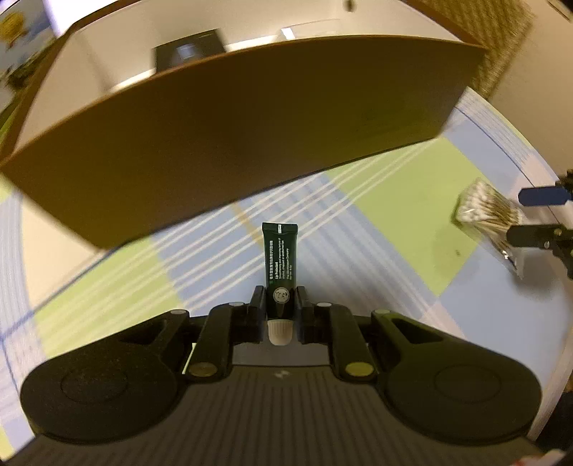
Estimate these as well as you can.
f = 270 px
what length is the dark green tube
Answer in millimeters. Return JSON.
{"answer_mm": 71}
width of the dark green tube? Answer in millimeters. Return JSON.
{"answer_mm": 17}
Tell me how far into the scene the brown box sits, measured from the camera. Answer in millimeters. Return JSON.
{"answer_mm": 131}
